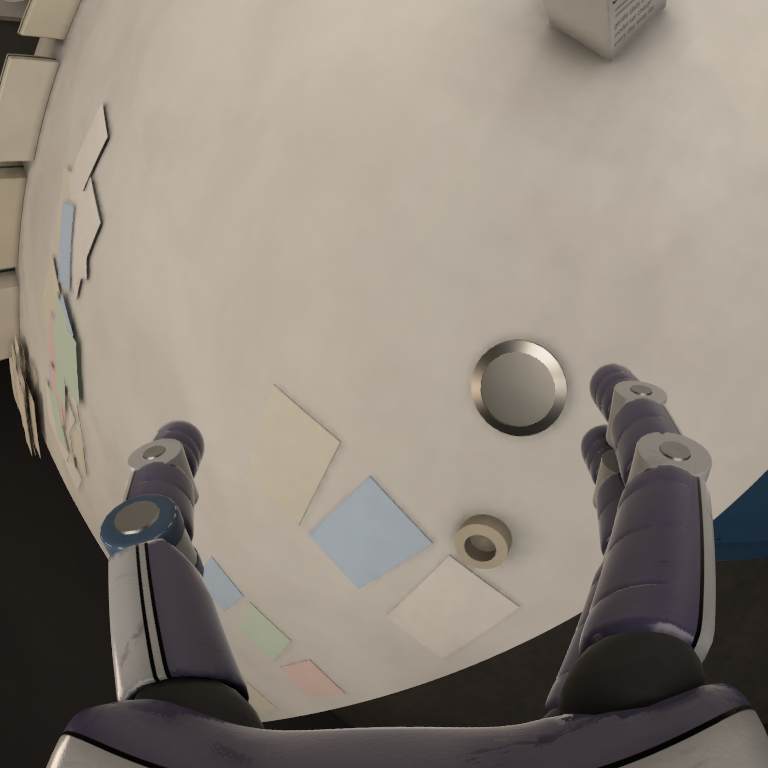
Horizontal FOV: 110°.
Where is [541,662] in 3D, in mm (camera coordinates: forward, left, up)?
(1262, -639, -1130)

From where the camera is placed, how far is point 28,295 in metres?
1.222

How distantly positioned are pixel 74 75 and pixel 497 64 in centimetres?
135.2

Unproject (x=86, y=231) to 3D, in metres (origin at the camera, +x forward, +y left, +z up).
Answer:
(0.726, 0.714, 0.366)

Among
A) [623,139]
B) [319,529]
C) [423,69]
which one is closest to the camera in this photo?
[623,139]

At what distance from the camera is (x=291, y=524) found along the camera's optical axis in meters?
0.567

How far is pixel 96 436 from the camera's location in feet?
3.206

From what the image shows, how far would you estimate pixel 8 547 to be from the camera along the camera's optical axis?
1779 mm

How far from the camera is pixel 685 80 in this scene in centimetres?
19.8

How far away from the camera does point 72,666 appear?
153.8 centimetres

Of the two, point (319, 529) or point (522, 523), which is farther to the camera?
point (319, 529)

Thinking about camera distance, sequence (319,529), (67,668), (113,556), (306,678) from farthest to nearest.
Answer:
(67,668)
(306,678)
(319,529)
(113,556)

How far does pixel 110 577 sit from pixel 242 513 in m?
0.627

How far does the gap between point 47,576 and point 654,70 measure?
3456mm

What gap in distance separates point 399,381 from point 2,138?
1781mm

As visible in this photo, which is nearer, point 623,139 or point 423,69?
point 623,139

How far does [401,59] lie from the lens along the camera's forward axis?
0.316 m

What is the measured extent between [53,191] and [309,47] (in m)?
1.124

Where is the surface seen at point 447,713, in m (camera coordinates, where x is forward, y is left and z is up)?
(1.625, -0.342, -1.776)

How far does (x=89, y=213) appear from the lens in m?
0.703

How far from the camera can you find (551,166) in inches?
11.23

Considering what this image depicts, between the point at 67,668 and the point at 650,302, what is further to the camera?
the point at 67,668

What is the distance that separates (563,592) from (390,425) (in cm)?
27.5
